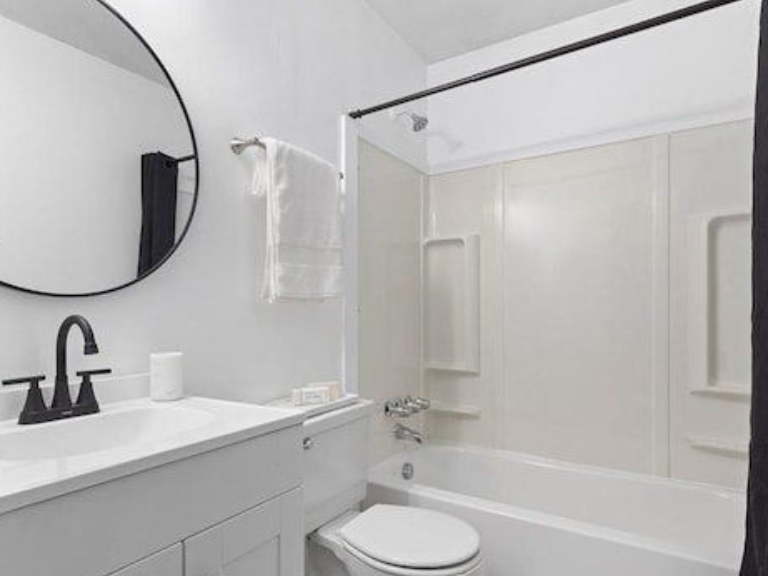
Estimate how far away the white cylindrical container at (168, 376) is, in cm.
123.6
